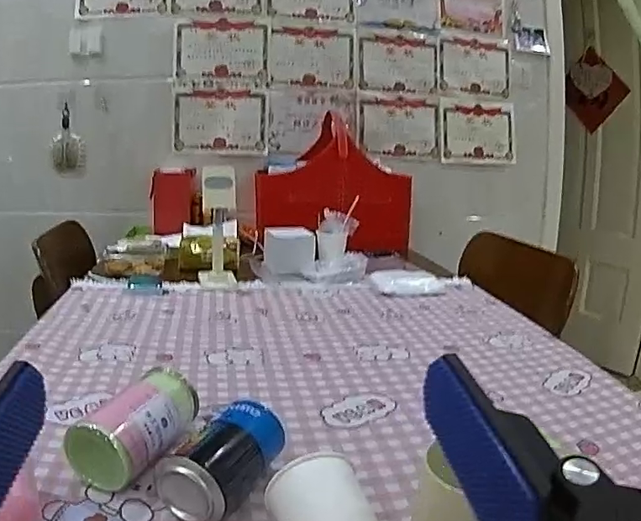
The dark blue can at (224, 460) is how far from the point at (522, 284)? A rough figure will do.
~0.9m
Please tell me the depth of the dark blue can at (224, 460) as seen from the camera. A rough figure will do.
~0.4m
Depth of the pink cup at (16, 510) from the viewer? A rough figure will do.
~0.3m
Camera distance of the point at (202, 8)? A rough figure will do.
~1.4m
